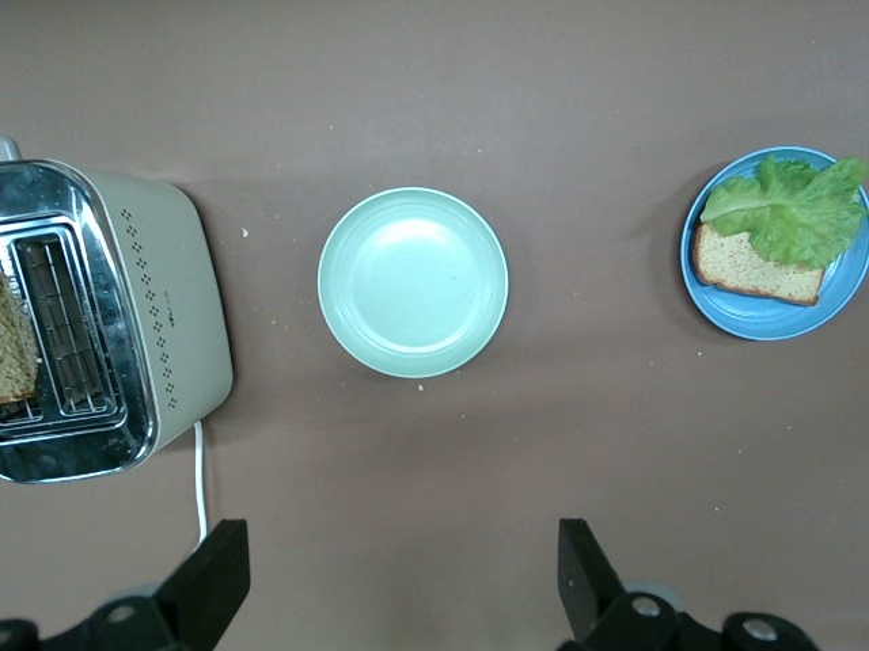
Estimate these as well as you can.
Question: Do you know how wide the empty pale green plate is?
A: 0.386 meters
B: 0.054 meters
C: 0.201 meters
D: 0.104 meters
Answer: C

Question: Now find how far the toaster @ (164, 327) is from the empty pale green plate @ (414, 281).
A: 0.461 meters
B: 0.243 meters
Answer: B

